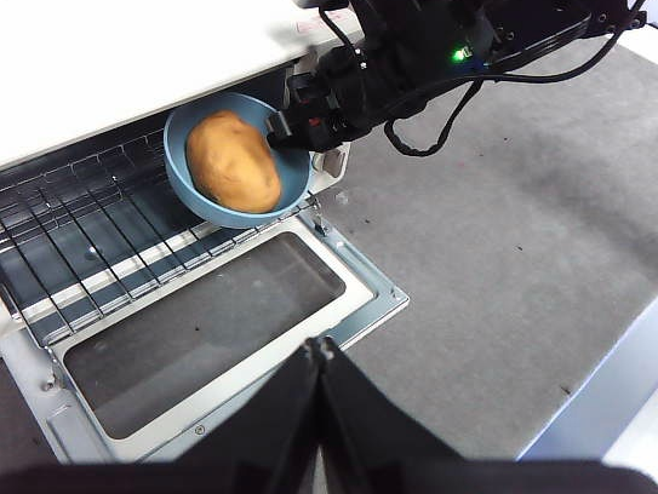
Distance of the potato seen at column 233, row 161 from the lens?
Its depth is about 428 mm.

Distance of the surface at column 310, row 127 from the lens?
Its depth is about 426 mm.

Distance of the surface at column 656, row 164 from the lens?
Its depth is about 716 mm.

